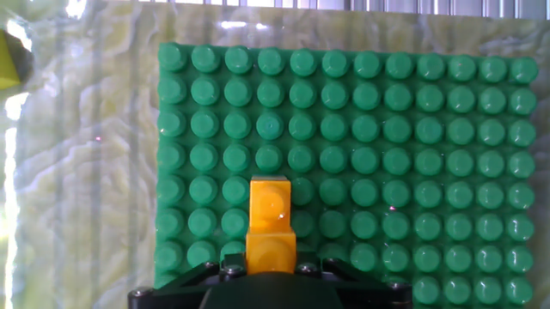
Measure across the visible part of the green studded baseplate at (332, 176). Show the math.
Actual size ≈ 37.1 cm
Opposite edges: (158, 169), (527, 184)
Size in pixels = sqrt((527 - 158)^2 + (184 - 169)^2) = 369 px
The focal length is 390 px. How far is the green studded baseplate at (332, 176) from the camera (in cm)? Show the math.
Distance = focal length * actual size / size in pixels = 390 * 37.1 / 369 = 39.2 cm
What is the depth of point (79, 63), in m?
0.424
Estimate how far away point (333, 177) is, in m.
0.384
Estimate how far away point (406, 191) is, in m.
0.384
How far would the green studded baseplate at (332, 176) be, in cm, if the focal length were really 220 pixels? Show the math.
Distance = focal length * actual size / size in pixels = 220 * 37.1 / 369 = 22.1 cm
